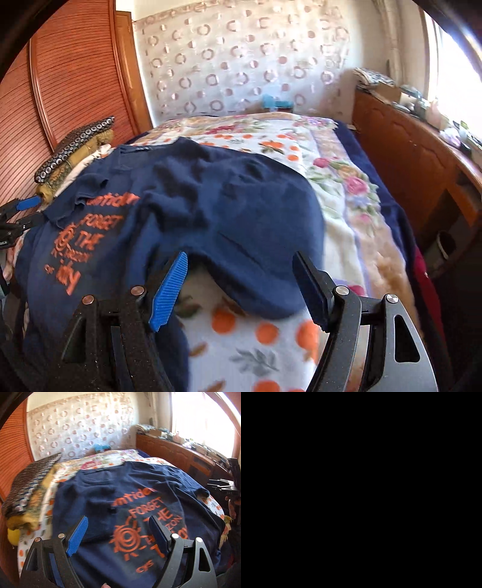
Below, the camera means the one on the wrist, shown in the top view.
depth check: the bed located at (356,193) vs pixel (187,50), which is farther Pixel (187,50)
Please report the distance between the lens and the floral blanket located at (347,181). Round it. 53 cm
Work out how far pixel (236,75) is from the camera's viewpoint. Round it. 158 cm
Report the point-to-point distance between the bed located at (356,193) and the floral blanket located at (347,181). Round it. 6 cm
